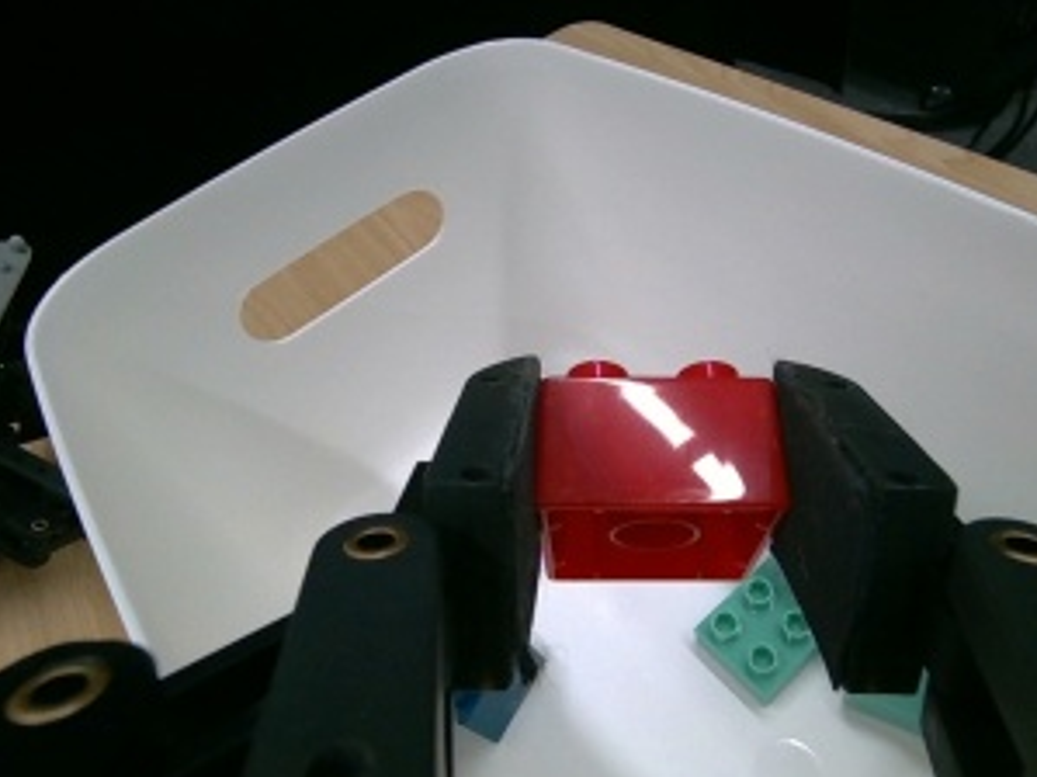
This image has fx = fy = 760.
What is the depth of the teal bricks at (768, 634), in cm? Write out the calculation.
Physical span ≈ 3.3 cm
Opposite edges: (729, 595), (802, 669)
Span in pixels = √((802 − 729)² + (669 − 595)²) = 104 px
Depth = focal length × physical span / span in pixels = 760 × 3.3 / 104 = 24.1 cm
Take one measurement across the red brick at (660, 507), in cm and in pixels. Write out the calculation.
Physical span ≈ 3.0 cm
Opposite edges: (660, 379), (660, 577)
Span in pixels = 577 − 379 = 198 px
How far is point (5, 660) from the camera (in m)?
0.311
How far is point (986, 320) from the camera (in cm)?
17.9
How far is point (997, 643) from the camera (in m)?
0.061
